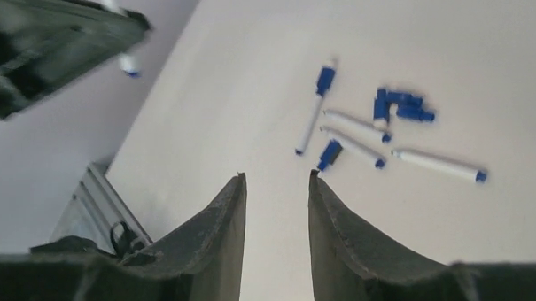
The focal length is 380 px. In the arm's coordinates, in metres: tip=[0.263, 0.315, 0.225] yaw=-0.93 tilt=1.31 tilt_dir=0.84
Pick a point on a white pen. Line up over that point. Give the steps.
White pen: at (420, 158)
Where the gripper would land: (442, 234)
Gap right in the picture ≈ -0.009 m
Gap up in the picture ≈ 0.068 m
Picture right, in the arm's axes = (cos(yaw), sin(yaw)) = (cos(-0.93), sin(-0.93)) = (0.598, -0.802)
Picture up, in the arm's axes = (-sin(yaw), cos(yaw)) = (0.802, 0.598)
Move = gap right * picture right + gap up * picture up = -0.009 * (0.598, -0.802) + 0.068 * (0.802, 0.598) = (0.049, 0.048) m
Goal = tip + move = (0.263, 0.315) + (0.049, 0.048) = (0.312, 0.363) m
Distance to move = sqrt(0.049^2 + 0.048^2) = 0.069 m
Already lined up (within 0.02 m)? 0.069 >= 0.02, so no
